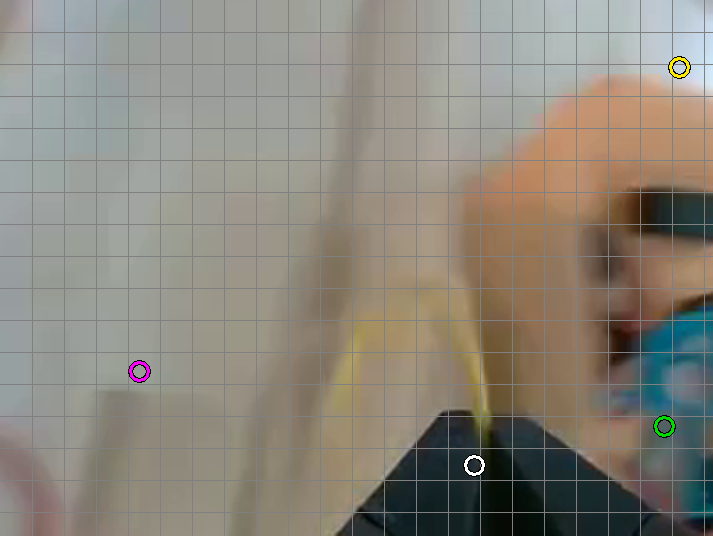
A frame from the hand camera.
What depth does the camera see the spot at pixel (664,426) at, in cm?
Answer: 28.6
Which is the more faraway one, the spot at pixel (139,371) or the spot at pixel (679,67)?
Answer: spot at pixel (679,67)
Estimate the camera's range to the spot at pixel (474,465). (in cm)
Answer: 8.6
